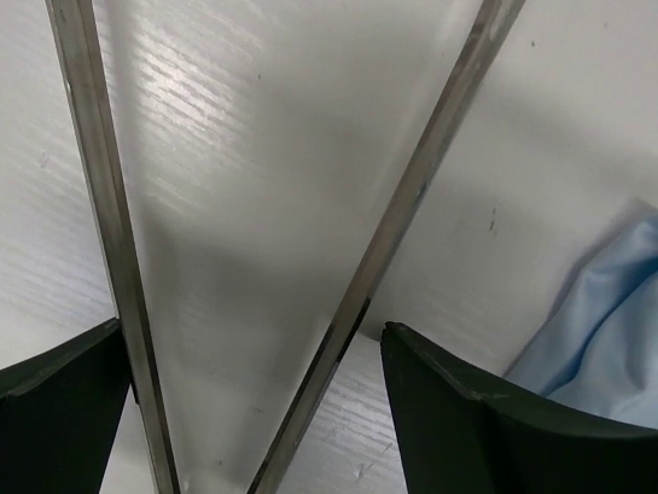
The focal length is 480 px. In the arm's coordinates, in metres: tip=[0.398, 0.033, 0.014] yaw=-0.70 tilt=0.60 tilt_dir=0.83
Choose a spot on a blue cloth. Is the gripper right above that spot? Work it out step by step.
Blue cloth: at (593, 360)
Where the gripper would land: (256, 328)
Offset right in the picture ≈ 0.098 m
Offset up in the picture ≈ -0.003 m
Picture right, in the arm's axes = (cos(yaw), sin(yaw)) = (cos(-0.70), sin(-0.70)) = (0.765, -0.644)
Picture up, in the arm's axes = (-sin(yaw), cos(yaw)) = (0.644, 0.765)
Move = offset right × picture right + offset up × picture up = 0.098 × (0.765, -0.644) + (-0.003) × (0.644, 0.765) = (0.073, -0.065) m
New position = tip + move = (0.398, 0.033) + (0.073, -0.065) = (0.471, -0.032) m
Length of the move = √(0.073² + (-0.065)²) = 0.098 m
Lined up (within 0.02 m)? 0.098 ≥ 0.02, so no
